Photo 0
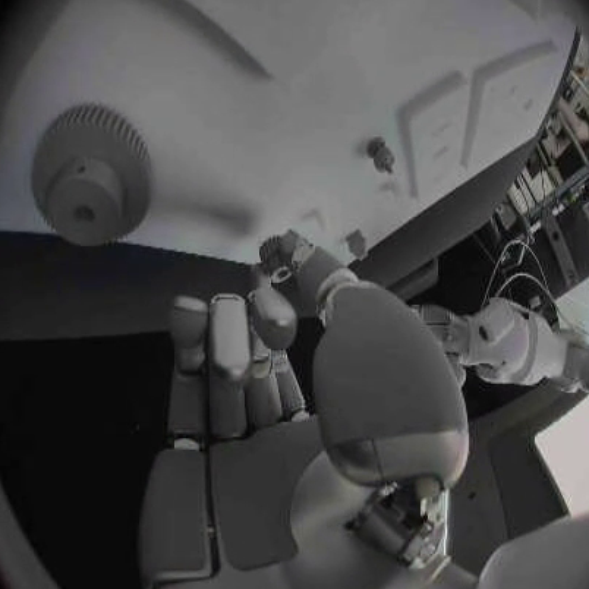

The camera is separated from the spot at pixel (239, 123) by 3.2 in.
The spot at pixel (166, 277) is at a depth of 6.6 in.
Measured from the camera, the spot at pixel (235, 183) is 4.4 in away.
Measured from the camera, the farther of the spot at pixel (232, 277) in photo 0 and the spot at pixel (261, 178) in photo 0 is the spot at pixel (232, 277) in photo 0.
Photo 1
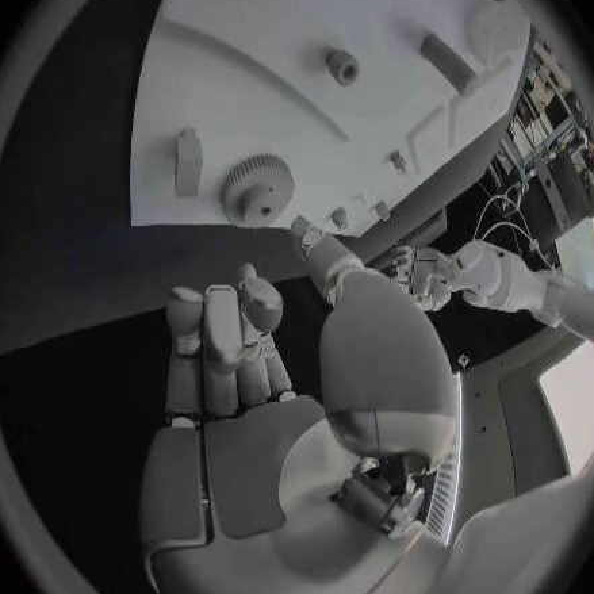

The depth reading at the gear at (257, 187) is 4.9 in.
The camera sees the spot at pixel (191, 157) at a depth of 2.7 in.
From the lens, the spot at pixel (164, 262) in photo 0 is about 5.9 in away.
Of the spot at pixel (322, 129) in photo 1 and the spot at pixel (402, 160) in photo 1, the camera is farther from the spot at pixel (402, 160) in photo 1.
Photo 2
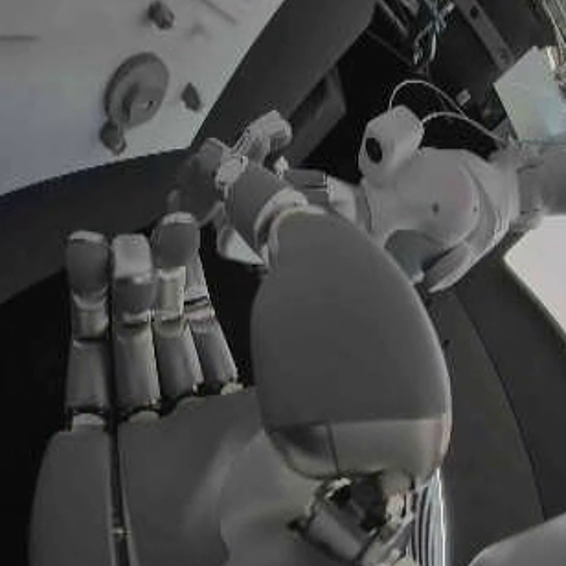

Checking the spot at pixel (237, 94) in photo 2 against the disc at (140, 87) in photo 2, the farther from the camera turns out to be the spot at pixel (237, 94) in photo 2.
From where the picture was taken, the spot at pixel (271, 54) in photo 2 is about 12.3 in away.
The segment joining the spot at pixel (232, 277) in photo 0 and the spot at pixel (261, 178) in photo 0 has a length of 4.7 in.
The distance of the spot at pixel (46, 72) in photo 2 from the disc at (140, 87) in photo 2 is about 3.0 in.
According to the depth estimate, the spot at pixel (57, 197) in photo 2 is 6.8 in from the camera.
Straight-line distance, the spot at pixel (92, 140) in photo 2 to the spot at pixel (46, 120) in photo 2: 2.2 in.
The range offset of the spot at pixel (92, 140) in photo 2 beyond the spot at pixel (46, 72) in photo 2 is 3.1 in.
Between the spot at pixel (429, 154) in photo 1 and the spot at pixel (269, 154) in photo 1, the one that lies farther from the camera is the spot at pixel (429, 154) in photo 1.
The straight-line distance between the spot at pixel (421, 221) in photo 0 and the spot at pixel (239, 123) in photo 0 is 12.3 in.
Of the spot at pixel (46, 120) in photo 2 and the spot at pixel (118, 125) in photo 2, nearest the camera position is the spot at pixel (46, 120) in photo 2.
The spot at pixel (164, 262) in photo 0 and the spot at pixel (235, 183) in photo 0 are 3.6 in apart.
